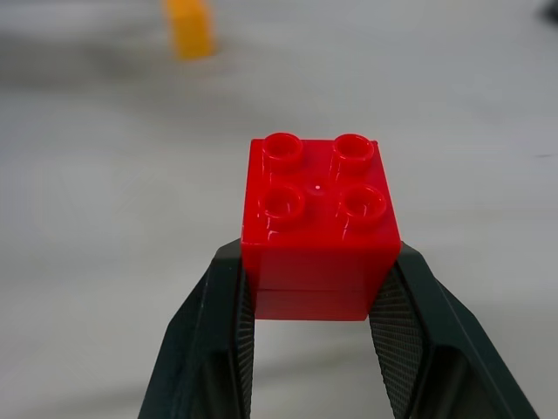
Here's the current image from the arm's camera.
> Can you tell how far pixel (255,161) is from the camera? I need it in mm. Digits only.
80
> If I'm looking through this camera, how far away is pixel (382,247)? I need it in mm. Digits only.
68
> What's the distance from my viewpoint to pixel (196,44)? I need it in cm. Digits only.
28.0
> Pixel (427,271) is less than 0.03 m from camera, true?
No.
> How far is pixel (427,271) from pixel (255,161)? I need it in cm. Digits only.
4.4
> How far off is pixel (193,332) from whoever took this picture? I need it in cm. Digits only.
6.2
